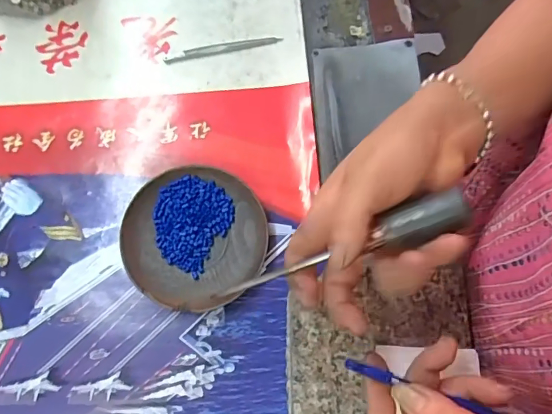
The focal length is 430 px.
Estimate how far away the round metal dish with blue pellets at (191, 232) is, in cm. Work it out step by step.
Opposite edges: (119, 239), (269, 239)
Actual size across the line of sight ~ 12.1 cm
Apparent size = 269 - 119 = 150 px
Depth = focal length * actual size / apparent size = 430 * 12.1 / 150 = 34.7 cm
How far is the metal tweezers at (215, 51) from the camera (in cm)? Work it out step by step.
Opposite edges: (163, 60), (281, 38)
Actual size across the line of sight ~ 10.9 cm
Apparent size = sqrt((281 - 163)**2 + (60 - 38)**2) = 120 px
Depth = focal length * actual size / apparent size = 430 * 10.9 / 120 = 39.1 cm
